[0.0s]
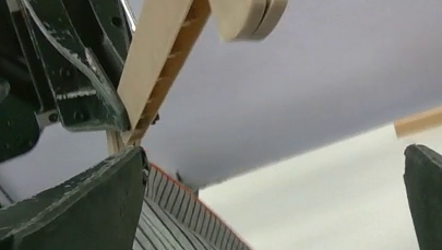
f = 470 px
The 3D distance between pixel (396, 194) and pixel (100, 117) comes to 466 mm.
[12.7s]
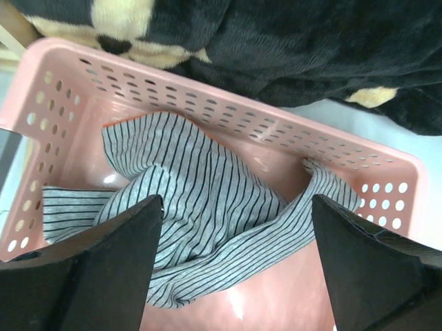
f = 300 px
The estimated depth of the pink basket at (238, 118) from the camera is 231 mm.
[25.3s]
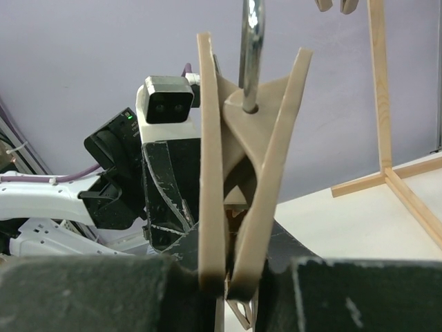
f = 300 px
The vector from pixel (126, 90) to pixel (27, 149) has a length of 282 mm.
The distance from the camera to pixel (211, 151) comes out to 84 mm.
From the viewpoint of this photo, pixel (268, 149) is 86 mm away.
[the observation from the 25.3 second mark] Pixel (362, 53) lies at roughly 663 mm from the camera.
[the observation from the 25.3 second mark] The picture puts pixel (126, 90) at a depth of 687 mm.
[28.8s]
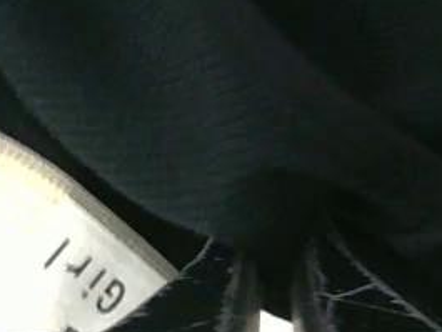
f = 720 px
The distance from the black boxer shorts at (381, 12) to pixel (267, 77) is 34 mm.
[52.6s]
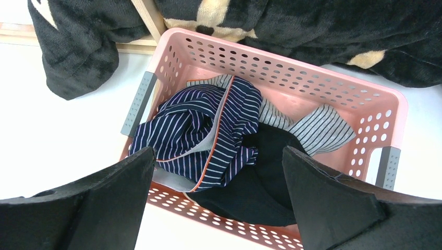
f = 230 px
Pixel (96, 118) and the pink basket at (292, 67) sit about 291 mm from each other.
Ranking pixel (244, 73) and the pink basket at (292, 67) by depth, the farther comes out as pixel (244, 73).
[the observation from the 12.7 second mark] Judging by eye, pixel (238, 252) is 225 mm from the camera.
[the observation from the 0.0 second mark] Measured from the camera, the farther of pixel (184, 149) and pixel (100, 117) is pixel (184, 149).
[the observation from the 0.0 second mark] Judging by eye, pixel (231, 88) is 791 mm from the camera.
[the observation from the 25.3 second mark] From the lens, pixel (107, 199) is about 382 mm away.
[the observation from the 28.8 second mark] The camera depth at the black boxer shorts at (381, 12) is 142 mm.
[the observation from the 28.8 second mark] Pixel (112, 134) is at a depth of 133 mm.
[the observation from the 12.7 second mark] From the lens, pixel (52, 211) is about 227 mm away.
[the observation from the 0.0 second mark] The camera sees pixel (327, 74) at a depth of 776 mm.
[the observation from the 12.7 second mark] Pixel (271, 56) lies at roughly 190 mm from the camera.
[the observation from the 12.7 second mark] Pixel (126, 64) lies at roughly 198 mm from the camera.
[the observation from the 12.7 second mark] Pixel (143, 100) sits 252 mm from the camera.
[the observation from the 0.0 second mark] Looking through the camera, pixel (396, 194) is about 625 mm away.
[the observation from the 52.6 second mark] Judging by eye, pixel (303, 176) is 112 mm from the camera.
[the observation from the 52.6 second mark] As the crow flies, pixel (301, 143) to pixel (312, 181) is 182 mm.
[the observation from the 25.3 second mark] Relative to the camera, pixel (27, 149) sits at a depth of 736 mm.
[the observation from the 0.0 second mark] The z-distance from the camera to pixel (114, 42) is 303 mm.
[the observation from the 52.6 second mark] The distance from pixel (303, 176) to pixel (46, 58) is 309 mm.
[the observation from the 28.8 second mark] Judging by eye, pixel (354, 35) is 143 mm from the camera.
